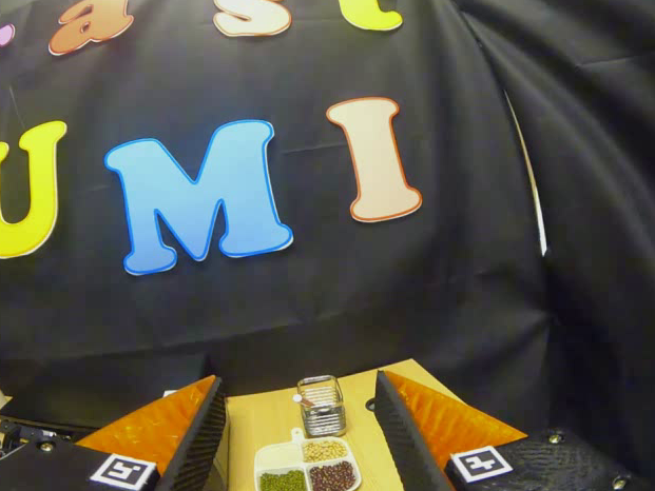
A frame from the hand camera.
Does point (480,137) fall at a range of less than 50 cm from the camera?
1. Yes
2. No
2.
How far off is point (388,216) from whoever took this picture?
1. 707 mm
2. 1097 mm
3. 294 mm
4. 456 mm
1.
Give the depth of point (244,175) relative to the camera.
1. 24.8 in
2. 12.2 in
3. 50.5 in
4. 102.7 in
1.
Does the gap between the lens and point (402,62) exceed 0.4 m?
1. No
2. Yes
2.
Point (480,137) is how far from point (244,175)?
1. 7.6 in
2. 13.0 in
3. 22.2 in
3.
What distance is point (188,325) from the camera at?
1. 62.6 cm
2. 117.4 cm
1.
